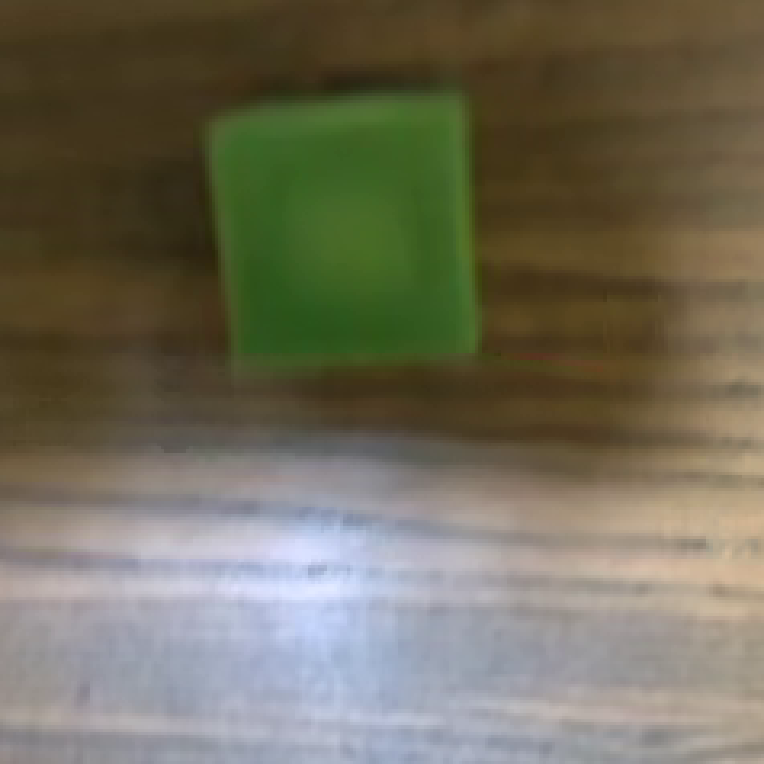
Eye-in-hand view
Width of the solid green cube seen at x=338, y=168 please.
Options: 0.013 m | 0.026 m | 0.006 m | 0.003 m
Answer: 0.026 m
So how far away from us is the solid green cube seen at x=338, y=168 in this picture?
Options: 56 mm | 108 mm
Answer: 108 mm
